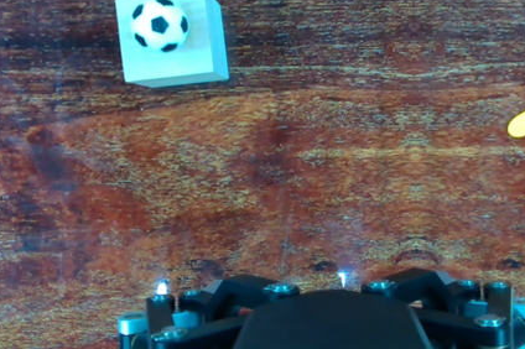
To slide the ball away from the centre of the photo, which side of it should I push, left or right?

Right

To move the ball toward the middle of the image, do I slide it right or left?

Right

